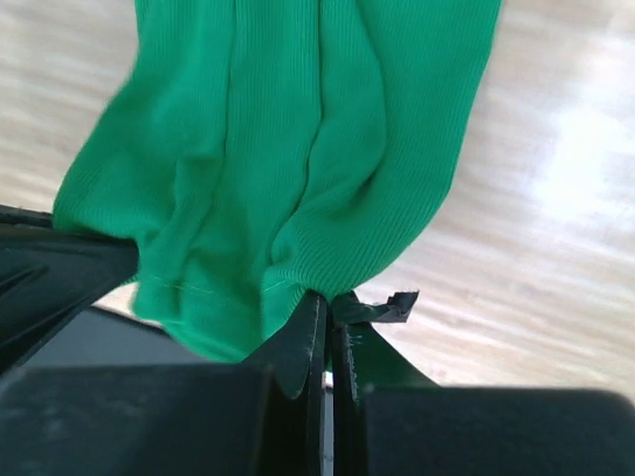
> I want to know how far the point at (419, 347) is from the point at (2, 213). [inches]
7.4
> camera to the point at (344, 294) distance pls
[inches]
5.4
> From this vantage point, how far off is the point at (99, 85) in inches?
9.1
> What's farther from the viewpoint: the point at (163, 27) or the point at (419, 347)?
point at (419, 347)
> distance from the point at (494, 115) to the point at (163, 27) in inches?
5.8
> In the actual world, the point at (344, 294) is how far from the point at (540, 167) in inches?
4.4
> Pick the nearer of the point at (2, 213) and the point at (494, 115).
point at (2, 213)
